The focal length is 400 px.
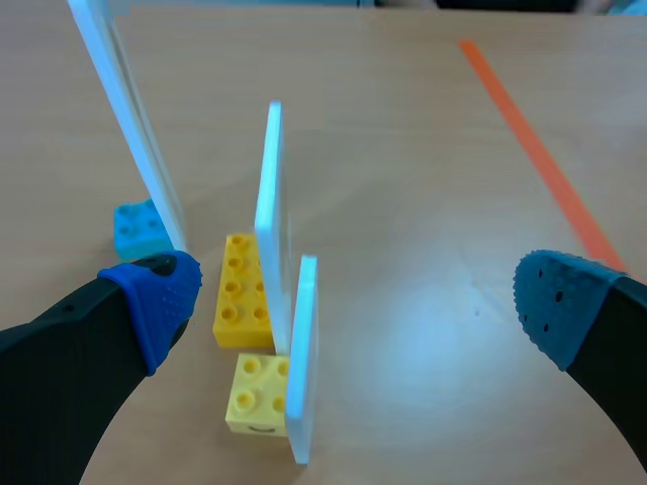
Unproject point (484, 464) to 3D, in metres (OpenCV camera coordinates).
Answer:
(0.072, 0.098, 0.181)

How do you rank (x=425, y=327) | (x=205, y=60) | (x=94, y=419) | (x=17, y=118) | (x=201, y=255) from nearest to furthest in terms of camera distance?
(x=94, y=419) → (x=425, y=327) → (x=201, y=255) → (x=17, y=118) → (x=205, y=60)

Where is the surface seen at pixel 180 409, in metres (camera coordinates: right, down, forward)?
(-0.071, 0.077, 0.190)

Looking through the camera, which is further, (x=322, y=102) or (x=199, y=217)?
(x=322, y=102)

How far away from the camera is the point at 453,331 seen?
222 mm

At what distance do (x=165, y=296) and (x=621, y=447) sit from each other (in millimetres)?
218

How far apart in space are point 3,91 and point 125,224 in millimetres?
239

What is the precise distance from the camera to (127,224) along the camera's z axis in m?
0.231

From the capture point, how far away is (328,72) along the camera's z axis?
15.31 inches

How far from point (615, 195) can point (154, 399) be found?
0.339 m

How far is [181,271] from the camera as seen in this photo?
0.102m

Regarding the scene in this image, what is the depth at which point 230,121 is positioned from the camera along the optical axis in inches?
13.11

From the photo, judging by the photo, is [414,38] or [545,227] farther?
[414,38]

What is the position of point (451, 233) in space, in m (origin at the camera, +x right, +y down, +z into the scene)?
(0.083, -0.011, 0.266)

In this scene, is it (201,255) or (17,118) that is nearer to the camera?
(201,255)

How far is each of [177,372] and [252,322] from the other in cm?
4.7

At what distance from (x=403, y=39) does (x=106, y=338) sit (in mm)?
459

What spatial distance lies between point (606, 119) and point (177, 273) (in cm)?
41.1

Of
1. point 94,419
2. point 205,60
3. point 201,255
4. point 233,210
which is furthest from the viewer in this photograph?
point 205,60

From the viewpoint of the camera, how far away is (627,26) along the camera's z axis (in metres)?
0.488

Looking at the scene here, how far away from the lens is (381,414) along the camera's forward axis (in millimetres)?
193

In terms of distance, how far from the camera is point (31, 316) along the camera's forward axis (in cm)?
21.7

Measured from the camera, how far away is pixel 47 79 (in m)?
0.362
